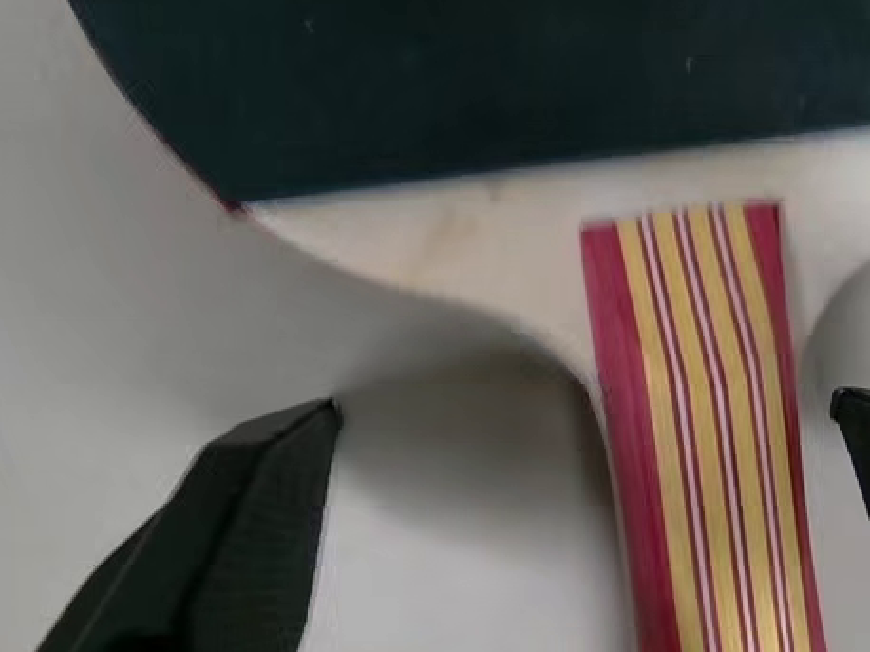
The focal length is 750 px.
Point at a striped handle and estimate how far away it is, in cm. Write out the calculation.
Position in the image: (686, 297)
Opposite edges: (622, 516), (803, 494)
Size in pixels = sqrt((803 - 622)^2 + (516 - 494)^2) = 182 px
Real size ≈ 2.4 cm
Depth = focal length * real size / size in pixels = 750 * 2.4 / 182 = 9.9 cm
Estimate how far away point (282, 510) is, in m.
0.079
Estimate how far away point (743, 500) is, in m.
0.095
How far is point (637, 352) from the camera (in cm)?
9.4
